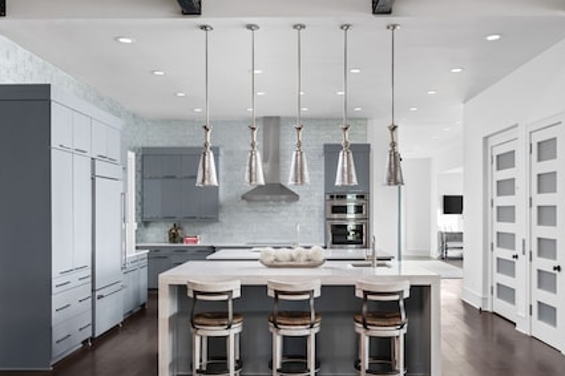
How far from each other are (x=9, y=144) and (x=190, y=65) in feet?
7.12

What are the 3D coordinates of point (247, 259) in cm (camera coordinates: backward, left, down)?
(-581, 38, 80)

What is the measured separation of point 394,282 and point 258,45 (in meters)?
2.86

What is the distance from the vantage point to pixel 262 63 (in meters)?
6.11

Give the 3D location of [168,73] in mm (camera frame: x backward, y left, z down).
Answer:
(-6524, 1395, -1392)

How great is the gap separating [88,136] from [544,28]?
470 centimetres

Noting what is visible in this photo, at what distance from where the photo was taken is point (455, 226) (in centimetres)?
1667

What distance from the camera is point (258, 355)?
15.2 feet

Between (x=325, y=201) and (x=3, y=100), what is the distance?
18.7ft

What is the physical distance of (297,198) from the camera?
9114 mm

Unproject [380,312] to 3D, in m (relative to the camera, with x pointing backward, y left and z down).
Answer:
(-4.55, -0.86, 1.09)

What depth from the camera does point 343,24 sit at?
4.85 meters

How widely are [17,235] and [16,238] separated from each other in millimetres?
27

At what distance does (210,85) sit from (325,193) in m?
3.24

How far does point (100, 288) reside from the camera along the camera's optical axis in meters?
6.02

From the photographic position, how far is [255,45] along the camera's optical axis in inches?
216

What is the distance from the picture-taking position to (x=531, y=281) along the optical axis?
6.02 meters

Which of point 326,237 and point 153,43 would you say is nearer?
point 153,43

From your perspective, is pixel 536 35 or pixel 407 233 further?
pixel 407 233

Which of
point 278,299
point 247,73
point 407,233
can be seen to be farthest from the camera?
point 407,233

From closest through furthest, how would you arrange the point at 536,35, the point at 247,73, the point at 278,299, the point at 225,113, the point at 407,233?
1. the point at 278,299
2. the point at 536,35
3. the point at 247,73
4. the point at 225,113
5. the point at 407,233

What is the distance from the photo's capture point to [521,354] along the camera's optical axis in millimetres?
5246
